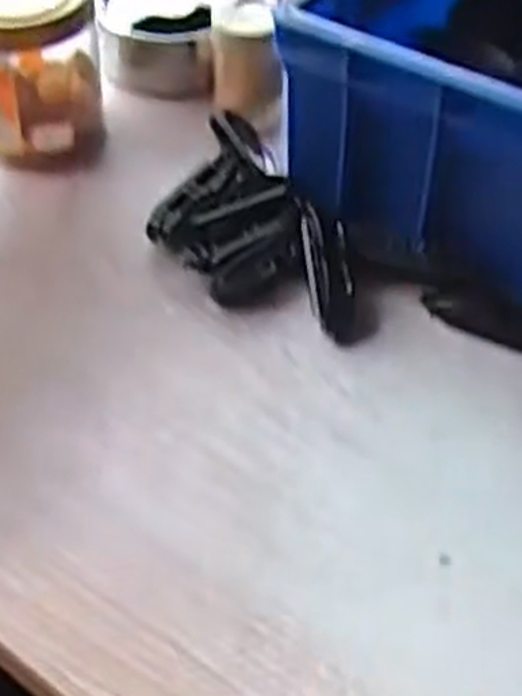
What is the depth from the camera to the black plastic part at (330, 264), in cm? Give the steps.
Edge pixels: (309, 202), (339, 344)
True size across the view ≈ 7.6 cm
Apparent size = √((339 - 309)² + (344 - 202)²) = 145 px
Focal length ≈ 1050 px
Distance from the camera = focal length × true size / apparent size = 1050 × 7.6 / 145 = 55.0 cm
